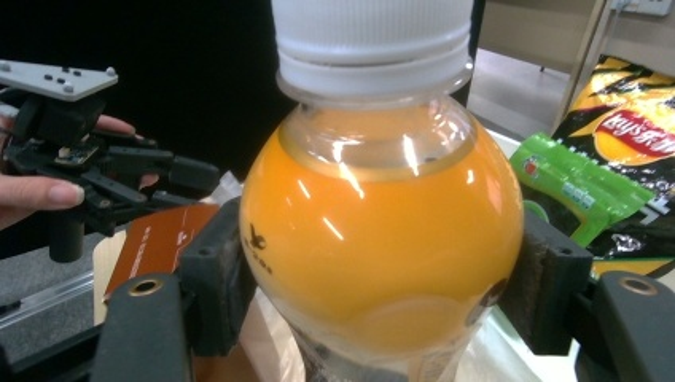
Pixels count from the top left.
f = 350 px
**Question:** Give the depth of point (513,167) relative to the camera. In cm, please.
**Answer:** 32.5 centimeters

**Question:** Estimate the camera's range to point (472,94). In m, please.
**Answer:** 2.046 meters

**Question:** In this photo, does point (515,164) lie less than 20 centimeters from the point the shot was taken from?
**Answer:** nope

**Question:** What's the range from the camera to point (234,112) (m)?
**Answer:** 1.006 meters

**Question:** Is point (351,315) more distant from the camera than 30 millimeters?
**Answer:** yep

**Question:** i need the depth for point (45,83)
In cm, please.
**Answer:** 22.2 centimeters

